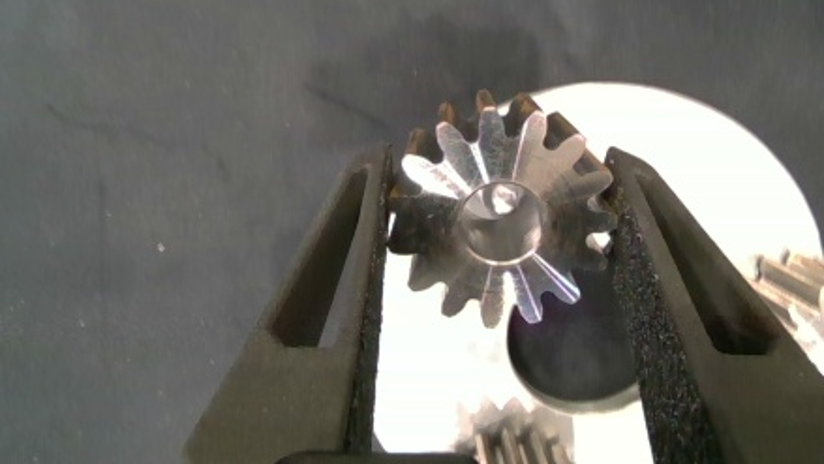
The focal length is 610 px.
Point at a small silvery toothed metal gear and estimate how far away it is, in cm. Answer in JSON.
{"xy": [496, 207], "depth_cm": 11.1}
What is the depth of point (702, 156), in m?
0.165
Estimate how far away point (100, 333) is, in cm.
17.1
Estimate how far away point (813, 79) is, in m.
0.173
